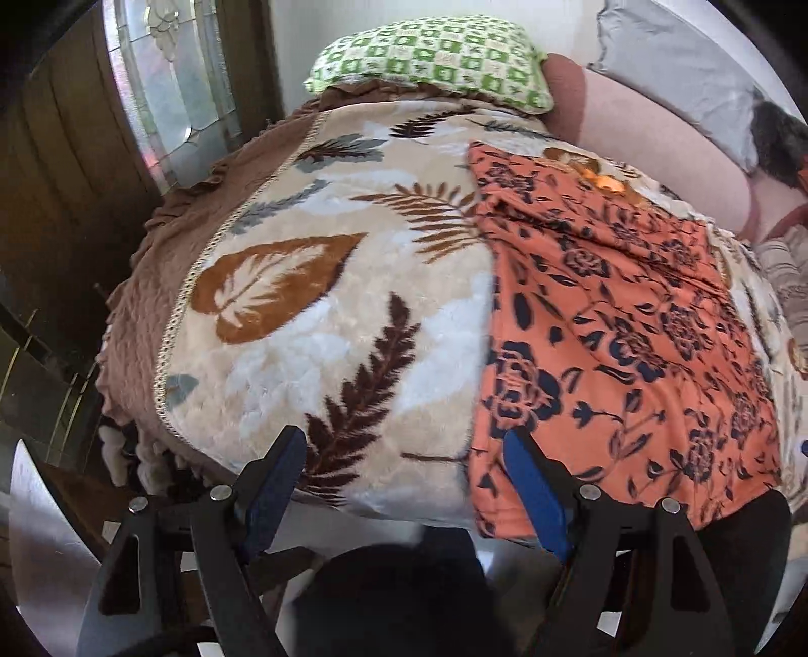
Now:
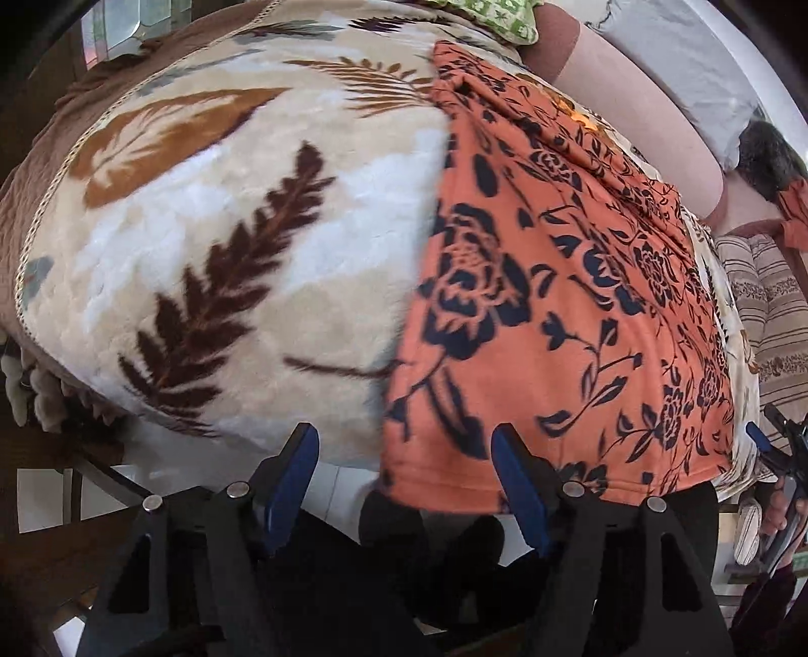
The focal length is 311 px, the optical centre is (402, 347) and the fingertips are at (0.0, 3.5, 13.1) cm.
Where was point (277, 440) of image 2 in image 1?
[395, 505]
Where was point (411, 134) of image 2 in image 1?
[468, 278]
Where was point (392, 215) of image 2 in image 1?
[462, 350]
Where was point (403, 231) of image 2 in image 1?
[471, 362]
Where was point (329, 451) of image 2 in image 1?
[433, 508]
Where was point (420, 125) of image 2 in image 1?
[473, 269]
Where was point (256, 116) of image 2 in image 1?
[349, 268]
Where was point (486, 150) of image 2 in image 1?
[522, 282]
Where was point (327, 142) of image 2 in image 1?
[409, 292]
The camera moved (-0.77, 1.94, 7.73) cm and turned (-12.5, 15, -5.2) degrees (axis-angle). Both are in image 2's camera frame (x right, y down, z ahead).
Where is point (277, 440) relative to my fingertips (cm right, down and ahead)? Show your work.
Match in image 1: (395, 505)
Lens distortion: too large to triangulate
Depth ≈ 13.7 cm
Right of the camera ≈ -6.1 cm
Down from the camera ≈ 4.5 cm
From the fingertips = (right, down, depth) - fingertips = (-6.1, 4.5, 13.7) - (0.0, 3.5, 13.1) = (-6.1, 1.0, 0.6) cm
Between the fingers? no
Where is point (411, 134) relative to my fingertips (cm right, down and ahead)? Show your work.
Match in image 1: (468, 278)
Lens distortion: too large to triangulate
Depth ≈ 14.7 cm
Right of the camera ≈ 0.5 cm
Down from the camera ≈ -12.2 cm
From the fingertips = (right, down, depth) - fingertips = (0.5, -12.2, 14.7) - (0.0, 3.5, 13.1) = (0.5, -15.7, 1.6) cm
Between the fingers? no
